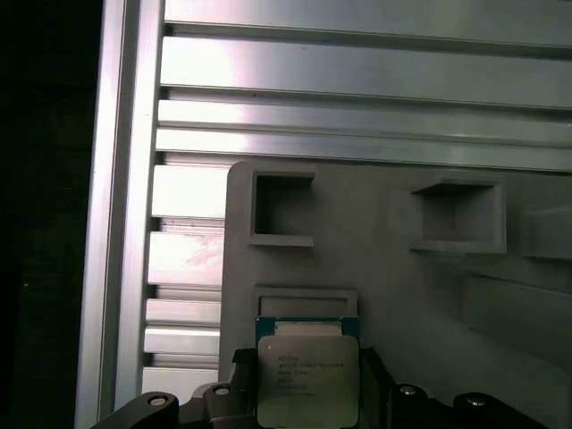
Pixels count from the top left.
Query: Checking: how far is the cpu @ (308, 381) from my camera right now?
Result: Roughly 14.5 cm
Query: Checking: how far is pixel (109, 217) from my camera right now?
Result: Roughly 21.0 cm
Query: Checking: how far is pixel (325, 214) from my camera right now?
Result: Roughly 20.8 cm
